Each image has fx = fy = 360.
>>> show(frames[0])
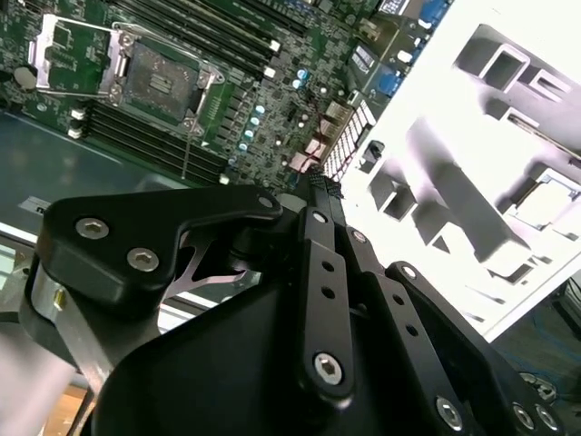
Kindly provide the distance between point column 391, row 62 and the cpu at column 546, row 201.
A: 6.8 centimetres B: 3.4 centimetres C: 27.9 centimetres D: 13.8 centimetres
C

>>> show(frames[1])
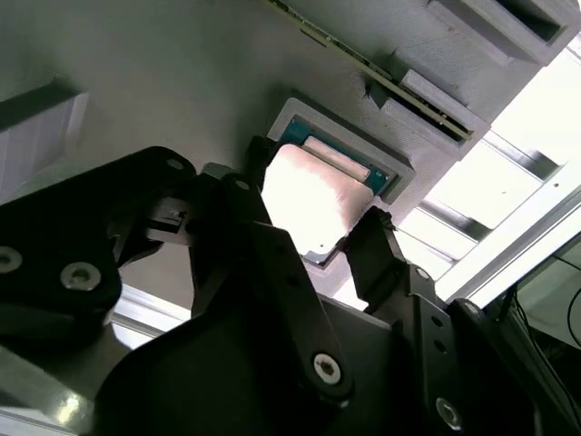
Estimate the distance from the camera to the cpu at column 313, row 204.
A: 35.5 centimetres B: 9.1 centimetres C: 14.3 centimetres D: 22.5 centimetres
C

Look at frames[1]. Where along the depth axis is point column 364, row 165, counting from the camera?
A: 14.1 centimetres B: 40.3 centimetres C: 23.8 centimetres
A

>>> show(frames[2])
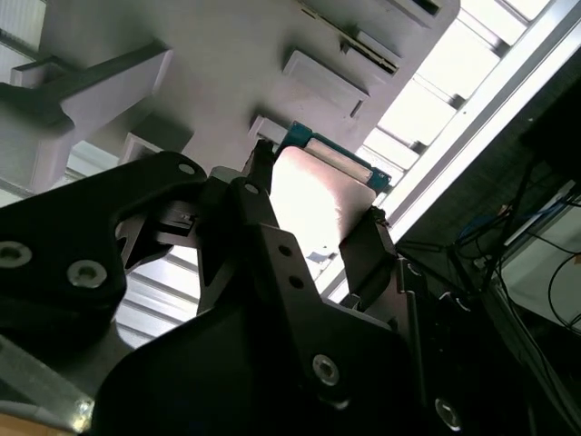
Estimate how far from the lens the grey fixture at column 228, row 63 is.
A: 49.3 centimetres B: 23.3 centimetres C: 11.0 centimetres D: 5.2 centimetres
B

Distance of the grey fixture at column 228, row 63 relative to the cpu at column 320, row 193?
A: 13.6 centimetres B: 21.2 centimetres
A

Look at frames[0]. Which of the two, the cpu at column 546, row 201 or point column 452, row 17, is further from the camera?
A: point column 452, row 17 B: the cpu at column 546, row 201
B

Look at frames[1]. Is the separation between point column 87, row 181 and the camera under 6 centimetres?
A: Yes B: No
B

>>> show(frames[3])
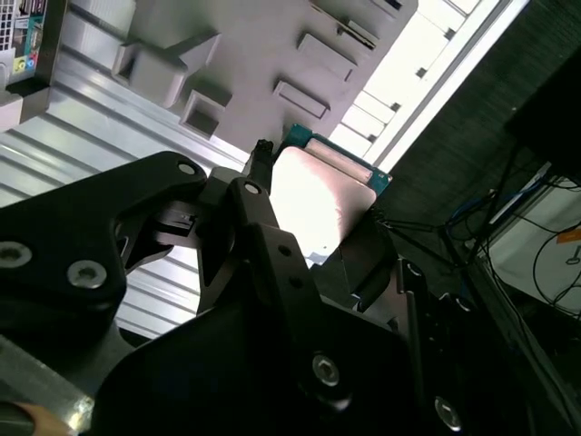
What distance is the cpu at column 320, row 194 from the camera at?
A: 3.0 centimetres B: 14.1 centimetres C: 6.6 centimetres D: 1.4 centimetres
B

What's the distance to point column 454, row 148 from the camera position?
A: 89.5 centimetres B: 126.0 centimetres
B

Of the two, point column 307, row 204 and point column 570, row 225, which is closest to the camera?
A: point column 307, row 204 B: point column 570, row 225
A

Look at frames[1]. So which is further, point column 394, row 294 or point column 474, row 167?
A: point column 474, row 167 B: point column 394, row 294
A

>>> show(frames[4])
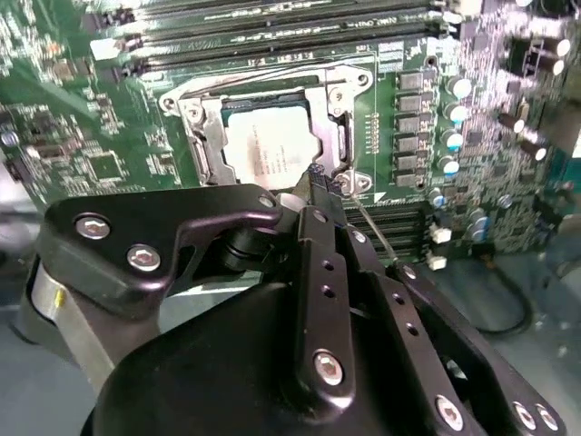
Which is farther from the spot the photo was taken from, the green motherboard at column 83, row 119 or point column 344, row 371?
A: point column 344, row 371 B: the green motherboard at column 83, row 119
B

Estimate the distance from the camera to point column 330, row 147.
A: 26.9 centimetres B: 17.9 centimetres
B

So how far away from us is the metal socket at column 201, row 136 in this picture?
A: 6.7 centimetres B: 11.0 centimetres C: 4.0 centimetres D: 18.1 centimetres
D

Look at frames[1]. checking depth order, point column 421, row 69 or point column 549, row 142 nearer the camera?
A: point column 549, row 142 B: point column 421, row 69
B

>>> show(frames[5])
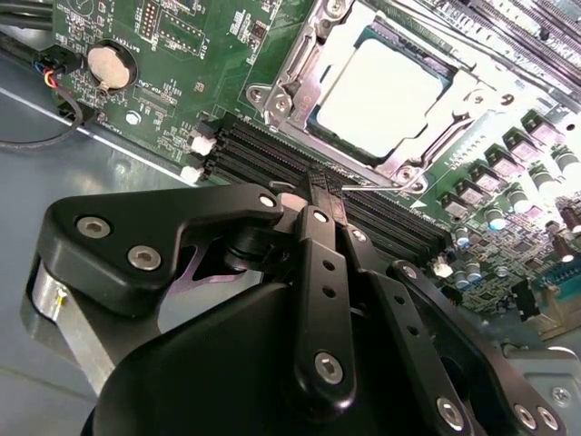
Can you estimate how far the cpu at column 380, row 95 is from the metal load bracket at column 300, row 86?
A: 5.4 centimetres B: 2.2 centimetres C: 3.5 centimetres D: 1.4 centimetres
C

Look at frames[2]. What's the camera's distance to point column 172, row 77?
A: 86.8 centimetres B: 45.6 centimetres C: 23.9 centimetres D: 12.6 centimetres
C

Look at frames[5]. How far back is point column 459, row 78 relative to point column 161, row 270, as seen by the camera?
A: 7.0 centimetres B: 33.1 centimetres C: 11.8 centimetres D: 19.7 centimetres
A

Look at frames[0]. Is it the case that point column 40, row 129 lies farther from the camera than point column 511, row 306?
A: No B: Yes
A

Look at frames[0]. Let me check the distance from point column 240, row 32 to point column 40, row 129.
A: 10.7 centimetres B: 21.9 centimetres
B

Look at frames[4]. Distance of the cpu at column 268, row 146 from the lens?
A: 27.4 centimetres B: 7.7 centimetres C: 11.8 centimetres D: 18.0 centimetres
D

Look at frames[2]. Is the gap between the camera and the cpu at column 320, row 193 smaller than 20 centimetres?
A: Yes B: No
A

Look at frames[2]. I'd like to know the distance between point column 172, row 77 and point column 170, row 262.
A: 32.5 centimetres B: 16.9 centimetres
B

